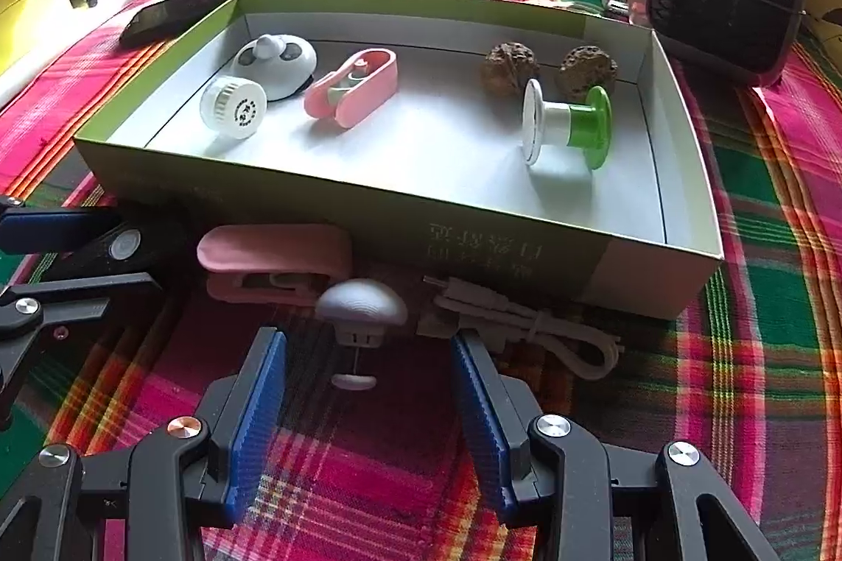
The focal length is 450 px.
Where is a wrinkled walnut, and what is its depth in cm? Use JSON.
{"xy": [507, 65], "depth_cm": 18.7}
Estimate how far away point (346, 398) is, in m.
0.12
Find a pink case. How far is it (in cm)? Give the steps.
Pixel: (381, 82)
Edge pixels: (314, 117), (396, 59)
Apparent span = sqrt((396 - 314)^2 + (117 - 59)^2) = 100 px
True span ≈ 4.7 cm
Distance = focal length * true span / apparent span = 450 * 4.7 / 100 = 21.1 cm
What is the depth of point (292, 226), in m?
0.14
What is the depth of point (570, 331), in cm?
12.1
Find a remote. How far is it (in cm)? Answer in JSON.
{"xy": [164, 19], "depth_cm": 30.5}
